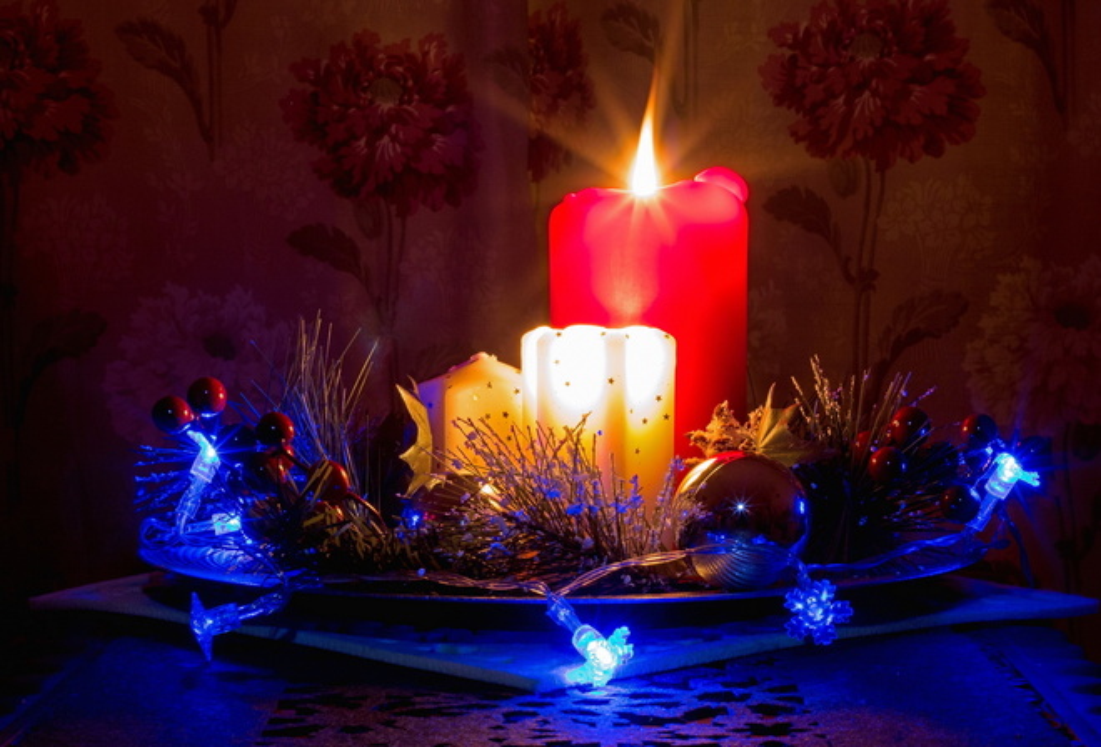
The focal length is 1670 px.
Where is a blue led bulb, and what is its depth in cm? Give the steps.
Location: (199, 479)
Edges: (180, 532), (207, 439)
Apparent size = √((207 - 180)² + (532 - 439)²) = 97 px
True size ≈ 3.5 cm
Depth = focal length · true size / apparent size = 1670 · 3.5 / 97 = 60.3 cm
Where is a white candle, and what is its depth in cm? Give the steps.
Location: (606, 394)
Edges: (536, 329), (671, 457)
Apparent size = √((671 - 536)² + (457 - 329)²) = 186 px
True size ≈ 7.0 cm
Depth = focal length · true size / apparent size = 1670 · 7.0 / 186 = 62.8 cm
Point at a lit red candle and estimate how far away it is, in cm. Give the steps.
Location: (663, 274)
Edges: (613, 190), (743, 414)
Apparent size = √((743 - 613)² + (414 - 190)²) = 259 px
True size ≈ 10.1 cm
Depth = focal length · true size / apparent size = 1670 · 10.1 / 259 = 65.1 cm
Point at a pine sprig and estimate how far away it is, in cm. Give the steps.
Location: (549, 506)
Edges: (452, 469), (679, 526)
Apparent size = √((679 - 452)² + (526 - 469)²) = 234 px
True size ≈ 8.3 cm
Depth = focal length · true size / apparent size = 1670 · 8.3 / 234 = 59.2 cm
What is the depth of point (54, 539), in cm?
92.1
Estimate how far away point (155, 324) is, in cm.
92.6
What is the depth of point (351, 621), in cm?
57.3
